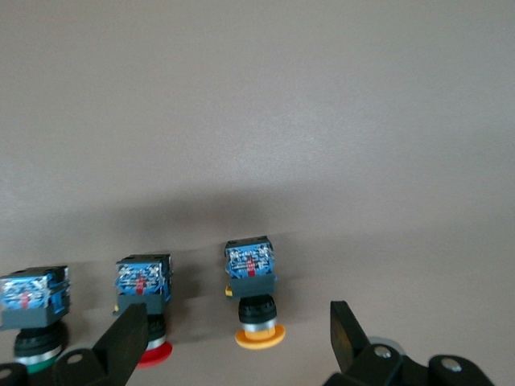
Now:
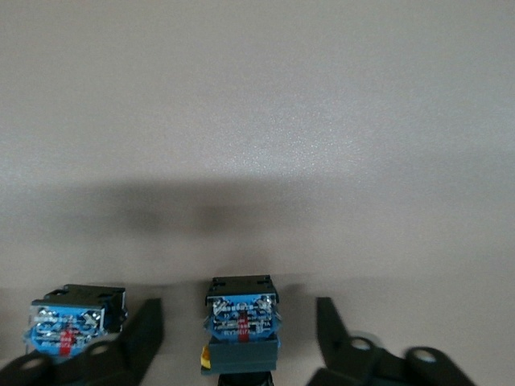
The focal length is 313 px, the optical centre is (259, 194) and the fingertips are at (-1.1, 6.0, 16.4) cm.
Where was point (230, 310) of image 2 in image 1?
[241, 255]
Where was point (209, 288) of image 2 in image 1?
[226, 245]
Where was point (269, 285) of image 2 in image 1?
[266, 240]
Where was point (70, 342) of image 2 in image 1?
[142, 286]
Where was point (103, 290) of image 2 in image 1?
[156, 255]
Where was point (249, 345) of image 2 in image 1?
[255, 278]
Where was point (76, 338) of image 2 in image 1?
[145, 283]
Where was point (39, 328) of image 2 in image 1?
[122, 278]
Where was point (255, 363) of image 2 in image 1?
[261, 289]
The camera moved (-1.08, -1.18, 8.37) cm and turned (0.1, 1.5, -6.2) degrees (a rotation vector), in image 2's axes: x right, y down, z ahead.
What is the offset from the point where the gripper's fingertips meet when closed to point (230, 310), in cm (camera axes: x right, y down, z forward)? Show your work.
In image 1: (241, 255)
Lens distortion: small
With the camera's turn undone = (241, 255) rotated by (-0.1, -1.5, 6.2) degrees = (226, 253)
Shift in y = 253 − 310 = -57 px
Pixels from centre = 253 − 194 = 59 px
Depth = (focal length × move down − pixels from centre × move ahead) ÷ shift = (313 × (-1.18) − 59 × 8.37) ÷ (-57) = (-369.34 − 493.83) ÷ (-57) = -863.17 ÷ (-57) = 15.1 cm
Right of the camera = (x − centre x) × depth ÷ focal length = (230 − 259) × 15.1 ÷ 313 = -1.4 cm
Down from the camera = (y − centre y) × depth ÷ focal length = (310 − 194) × 15.1 ÷ 313 = 5.6 cm
Offset = (right, down, depth) − fingertips = (-1.4, 5.6, 15.1) − (-1.1, 6.0, 16.4) = (-0.3, -0.4, -1.3) cm
Between the fingers? yes
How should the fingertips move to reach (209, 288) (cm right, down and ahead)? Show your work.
In image 1: (226, 245)
Lens distortion: small
With the camera's turn undone = (226, 245) rotated by (-0.1, -1.5, 6.2) degrees = (212, 241)
Shift in y = 241 − 288 = -47 px
Pixels from centre = 241 − 194 = 47 px
Depth = (focal length × move down − pixels from centre × move ahead) ÷ shift = (313 × (-1.18) − 47 × 8.37) ÷ (-47) = (-369.34 − 393.39) ÷ (-47) = -762.73 ÷ (-47) = 16.2 cm
Right of the camera = (x − centre x) × depth ÷ focal length = (209 − 259) × 16.2 ÷ 313 = -2.6 cm
Down from the camera = (y − centre y) × depth ÷ focal length = (288 − 194) × 16.2 ÷ 313 = 4.9 cm
Offset = (right, down, depth) − fingertips = (-2.6, 4.9, 16.2) − (-1.1, 6.0, 16.4) = (-1.5, -1.1, -0.2) cm
Between the fingers? maybe
